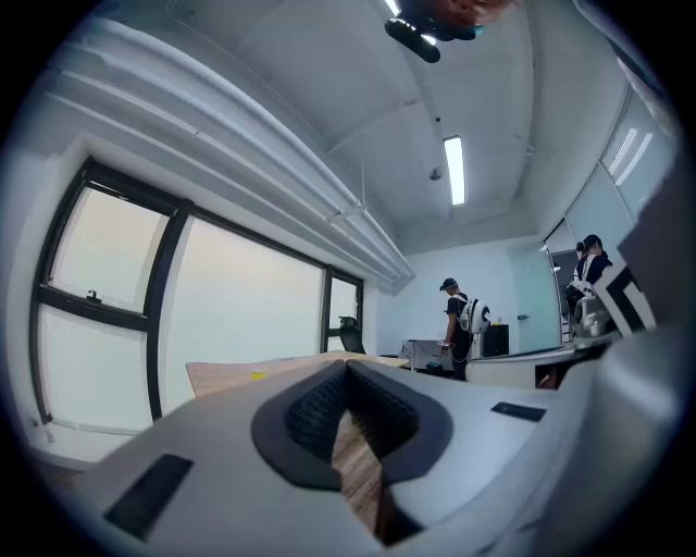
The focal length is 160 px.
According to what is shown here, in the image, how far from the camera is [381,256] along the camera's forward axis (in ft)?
7.837

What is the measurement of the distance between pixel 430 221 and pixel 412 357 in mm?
2905

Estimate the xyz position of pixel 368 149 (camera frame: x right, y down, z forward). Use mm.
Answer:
(306, -1687, 1887)

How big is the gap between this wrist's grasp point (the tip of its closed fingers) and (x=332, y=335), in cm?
205.7

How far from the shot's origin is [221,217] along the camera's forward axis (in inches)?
42.30

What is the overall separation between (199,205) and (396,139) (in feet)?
7.398

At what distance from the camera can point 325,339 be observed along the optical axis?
187.0 centimetres

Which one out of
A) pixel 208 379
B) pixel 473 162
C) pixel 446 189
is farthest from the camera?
pixel 446 189

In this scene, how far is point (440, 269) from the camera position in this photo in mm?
3026

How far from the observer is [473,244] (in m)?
2.782

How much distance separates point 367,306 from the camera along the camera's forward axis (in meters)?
2.670

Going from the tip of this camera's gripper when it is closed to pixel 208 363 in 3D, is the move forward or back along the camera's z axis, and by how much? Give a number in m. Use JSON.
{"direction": "forward", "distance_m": 0.581}

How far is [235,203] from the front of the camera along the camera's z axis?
0.942 m

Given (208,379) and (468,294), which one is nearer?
(208,379)

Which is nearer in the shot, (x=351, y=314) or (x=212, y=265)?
(x=212, y=265)

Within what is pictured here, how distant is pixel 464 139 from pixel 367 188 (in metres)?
1.664

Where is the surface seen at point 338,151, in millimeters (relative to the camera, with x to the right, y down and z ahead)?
(-91, -1672, 1925)

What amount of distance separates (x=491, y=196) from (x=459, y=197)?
1168 millimetres

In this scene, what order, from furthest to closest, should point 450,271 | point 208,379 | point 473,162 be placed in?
point 450,271, point 473,162, point 208,379

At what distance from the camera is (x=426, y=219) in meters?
3.332

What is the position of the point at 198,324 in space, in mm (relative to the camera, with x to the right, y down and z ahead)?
(-1048, 359, 910)

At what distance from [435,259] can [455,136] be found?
2355 mm

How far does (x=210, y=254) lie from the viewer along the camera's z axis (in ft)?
3.441

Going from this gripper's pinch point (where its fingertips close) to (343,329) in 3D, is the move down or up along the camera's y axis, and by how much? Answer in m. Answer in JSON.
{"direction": "down", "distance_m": 0.553}

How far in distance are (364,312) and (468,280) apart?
2066mm

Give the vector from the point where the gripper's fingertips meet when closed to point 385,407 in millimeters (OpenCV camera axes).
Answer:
(12, 11, -44)
